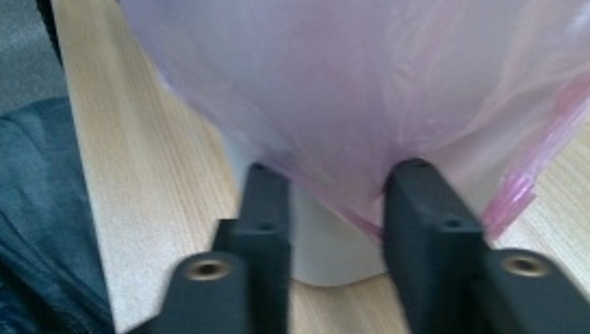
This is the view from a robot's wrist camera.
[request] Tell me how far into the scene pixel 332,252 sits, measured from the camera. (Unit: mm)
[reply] around 153 millimeters
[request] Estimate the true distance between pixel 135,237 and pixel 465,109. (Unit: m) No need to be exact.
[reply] around 0.14 meters
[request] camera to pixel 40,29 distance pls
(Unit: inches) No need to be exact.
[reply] around 54 inches
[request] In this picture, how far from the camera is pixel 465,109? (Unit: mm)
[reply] around 94 millimeters
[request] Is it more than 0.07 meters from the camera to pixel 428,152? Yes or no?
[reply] yes
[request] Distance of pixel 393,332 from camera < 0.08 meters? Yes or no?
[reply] no
